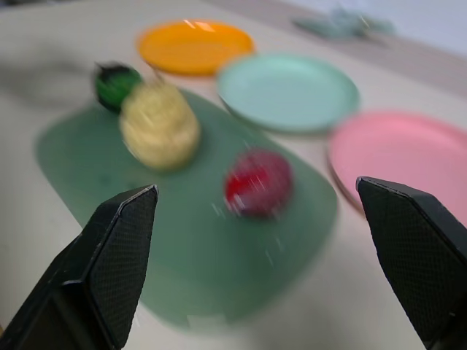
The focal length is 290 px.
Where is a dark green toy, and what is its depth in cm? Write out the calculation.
Pixel: (115, 79)
Edge pixels: (98, 101), (125, 65)
Size in pixels = √((125 - 98)² + (101 - 65)²) = 45 px
Real size ≈ 5.3 cm
Depth = focal length × real size / size in pixels = 290 × 5.3 / 45 = 34.2 cm
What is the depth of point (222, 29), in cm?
53.8
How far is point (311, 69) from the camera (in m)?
0.438
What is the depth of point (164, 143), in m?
0.253
